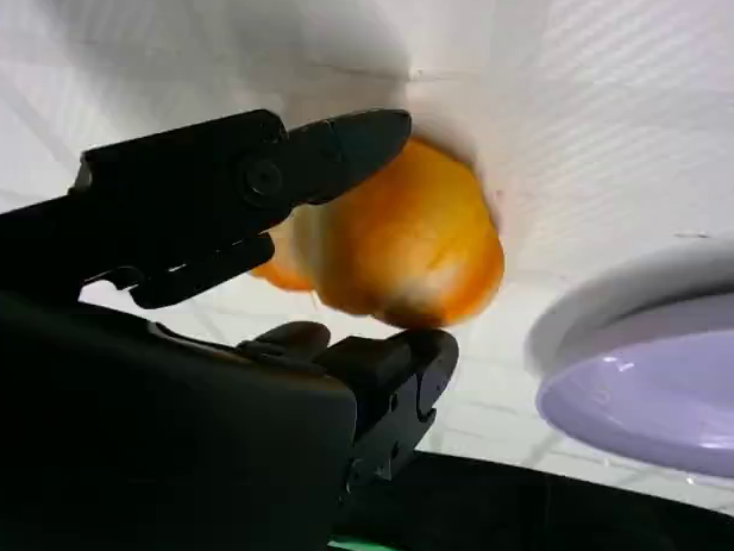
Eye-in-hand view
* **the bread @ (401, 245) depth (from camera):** 5 inches
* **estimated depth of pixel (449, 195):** 5 inches
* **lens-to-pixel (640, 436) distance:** 11 inches
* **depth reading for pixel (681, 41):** 4 inches
